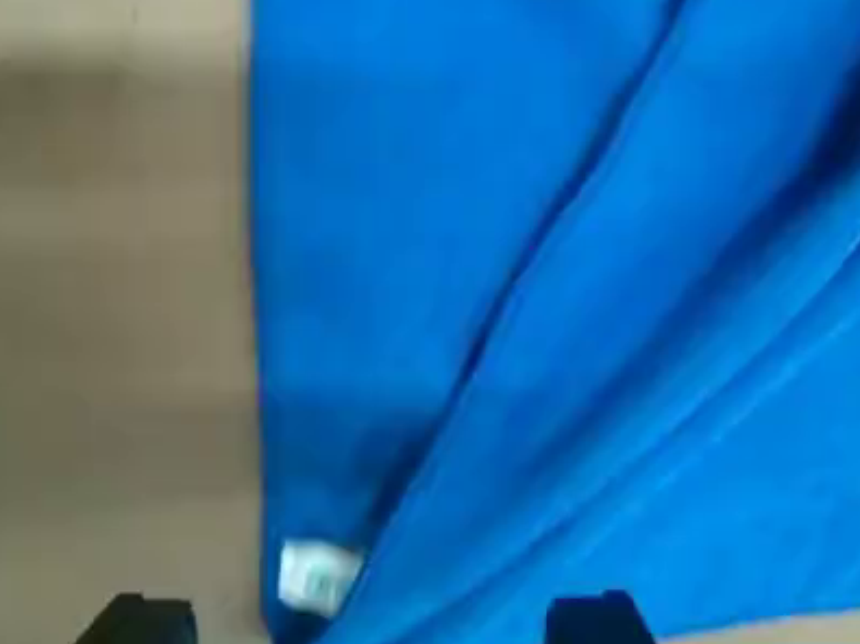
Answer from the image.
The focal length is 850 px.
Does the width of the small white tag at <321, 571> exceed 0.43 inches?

yes

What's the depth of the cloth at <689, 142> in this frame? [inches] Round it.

10 inches

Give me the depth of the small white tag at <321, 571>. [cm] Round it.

28 centimetres

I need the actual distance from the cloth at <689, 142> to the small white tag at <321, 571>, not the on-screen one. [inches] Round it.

7 inches

